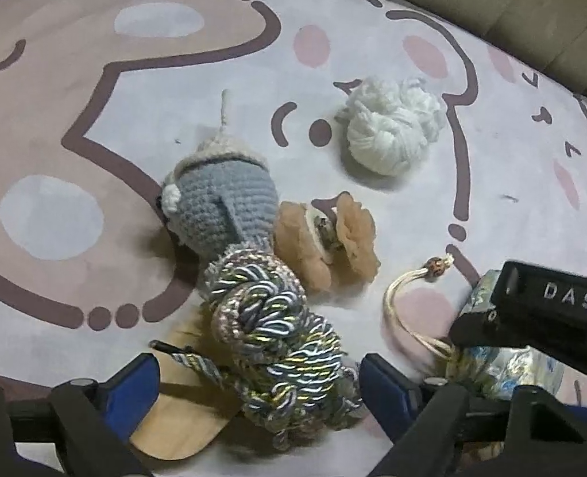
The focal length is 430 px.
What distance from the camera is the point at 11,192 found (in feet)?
0.668

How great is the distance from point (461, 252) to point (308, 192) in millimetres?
103

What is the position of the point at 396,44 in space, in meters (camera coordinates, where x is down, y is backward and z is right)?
(-0.166, -0.338, 0.086)

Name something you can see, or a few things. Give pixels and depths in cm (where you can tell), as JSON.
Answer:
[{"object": "grey crocheted toy", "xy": [224, 202]}, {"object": "white yarn ball", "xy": [391, 127], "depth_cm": 24.4}, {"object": "orange fabric flower", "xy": [333, 239]}]

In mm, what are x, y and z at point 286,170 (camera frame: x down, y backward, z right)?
(-39, -251, -4)

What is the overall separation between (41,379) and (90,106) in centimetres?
16.0

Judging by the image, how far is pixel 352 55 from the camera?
0.316 metres

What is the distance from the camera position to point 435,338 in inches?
8.94

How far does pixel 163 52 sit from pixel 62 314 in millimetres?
185

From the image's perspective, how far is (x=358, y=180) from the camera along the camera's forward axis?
0.261 meters

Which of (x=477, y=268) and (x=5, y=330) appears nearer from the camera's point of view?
(x=5, y=330)

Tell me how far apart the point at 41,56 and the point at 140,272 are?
0.181 metres

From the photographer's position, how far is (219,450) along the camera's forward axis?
0.172m

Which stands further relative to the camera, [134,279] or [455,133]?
[455,133]

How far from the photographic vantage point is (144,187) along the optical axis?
0.223m

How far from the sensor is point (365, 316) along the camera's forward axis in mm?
222

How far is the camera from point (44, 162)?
21.6 cm

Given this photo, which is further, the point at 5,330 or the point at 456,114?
the point at 456,114
